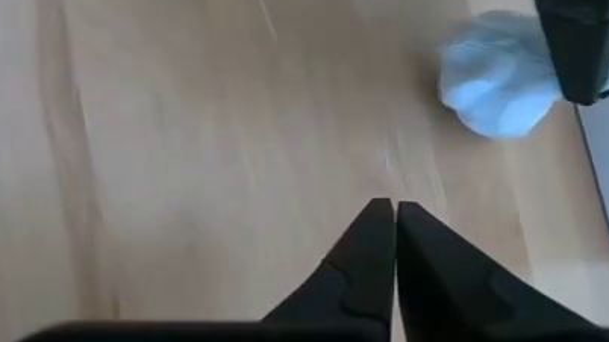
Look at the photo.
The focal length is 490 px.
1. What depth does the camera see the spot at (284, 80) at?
Roughly 18.8 centimetres.
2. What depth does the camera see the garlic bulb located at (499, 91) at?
Roughly 19.2 centimetres.
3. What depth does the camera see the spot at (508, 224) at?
Roughly 23.9 centimetres.
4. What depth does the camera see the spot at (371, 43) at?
Roughly 21.1 centimetres.
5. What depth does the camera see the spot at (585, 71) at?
Roughly 16.6 centimetres.
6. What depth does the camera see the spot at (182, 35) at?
Roughly 17.1 centimetres.
